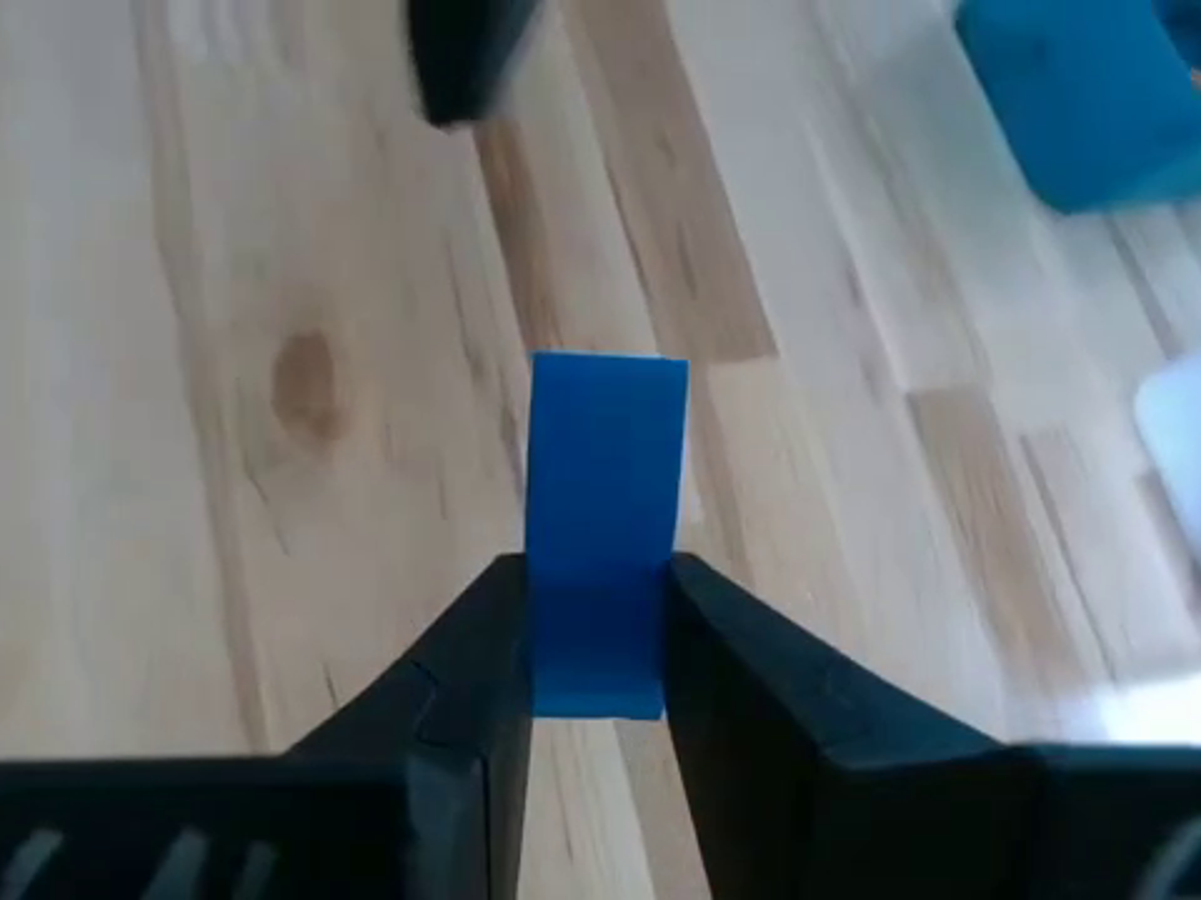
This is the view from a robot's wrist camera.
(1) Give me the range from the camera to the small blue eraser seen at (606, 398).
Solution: Estimated at 9.7 cm.
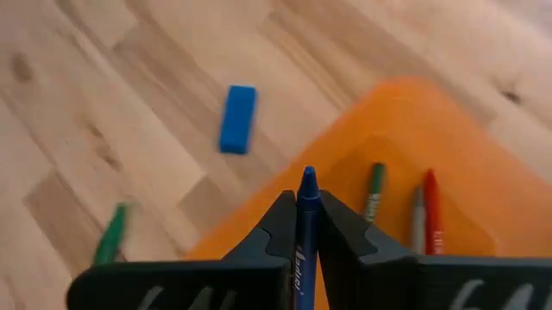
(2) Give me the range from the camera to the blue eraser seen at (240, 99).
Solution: Estimated at 20.4 cm.
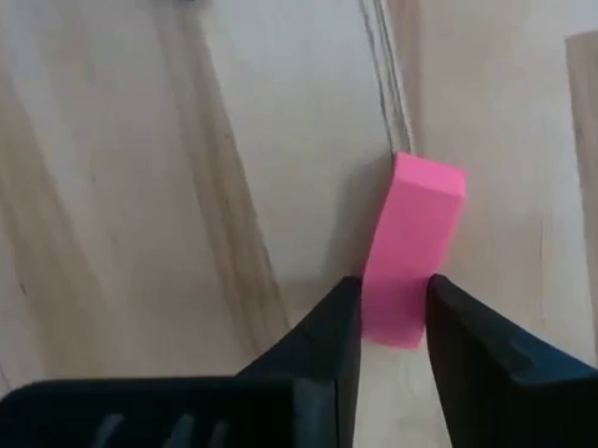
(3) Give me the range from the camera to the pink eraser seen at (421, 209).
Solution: Estimated at 9.8 cm.
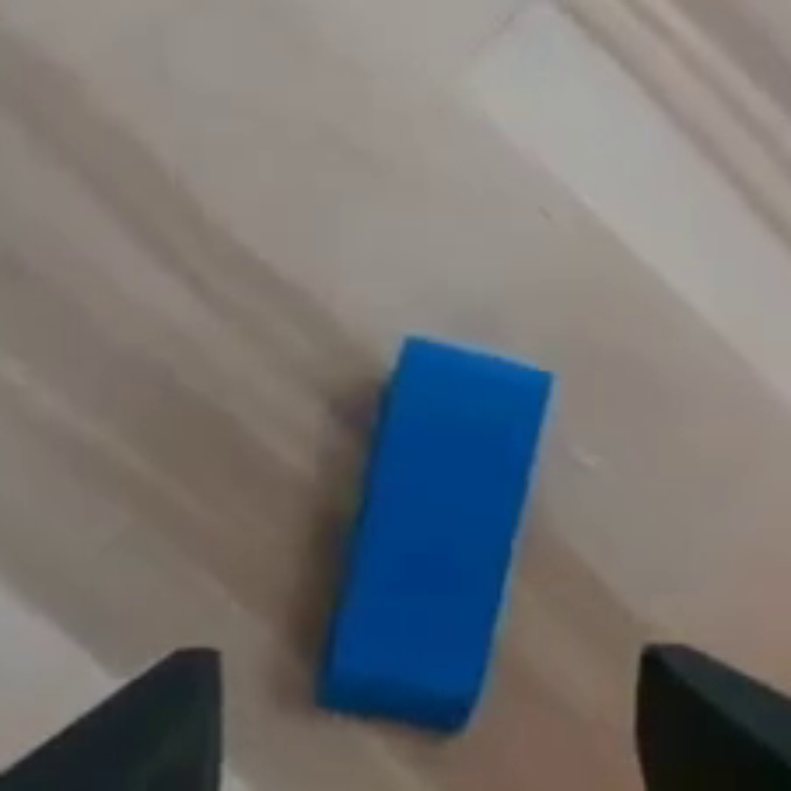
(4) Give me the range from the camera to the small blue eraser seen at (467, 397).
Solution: Estimated at 14.5 cm.
